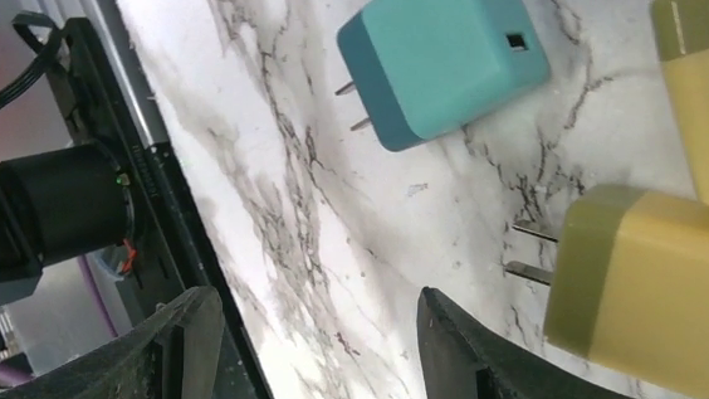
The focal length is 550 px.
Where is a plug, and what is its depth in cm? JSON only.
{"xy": [441, 53], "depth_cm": 13.9}
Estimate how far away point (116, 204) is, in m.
0.311
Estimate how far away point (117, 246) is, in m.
0.344
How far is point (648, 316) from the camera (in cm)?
12.3
